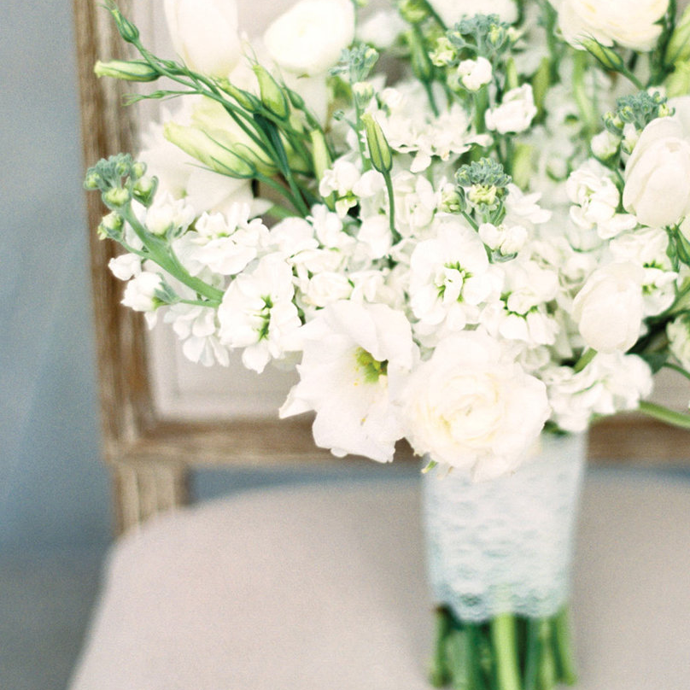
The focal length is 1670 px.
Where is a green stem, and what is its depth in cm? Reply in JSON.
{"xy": [506, 662], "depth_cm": 77.4}
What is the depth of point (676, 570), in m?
0.879
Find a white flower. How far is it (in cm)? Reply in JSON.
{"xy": [475, 406], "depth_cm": 62.5}
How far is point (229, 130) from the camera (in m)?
0.708
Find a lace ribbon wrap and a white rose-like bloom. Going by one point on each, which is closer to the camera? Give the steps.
Lace ribbon wrap: pixel (505, 535), depth: about 76.0 cm
White rose-like bloom: pixel (355, 379), depth: about 66.1 cm
Comparison: 66.1 < 76.0
Closer to the camera: white rose-like bloom
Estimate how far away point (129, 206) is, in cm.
66.9
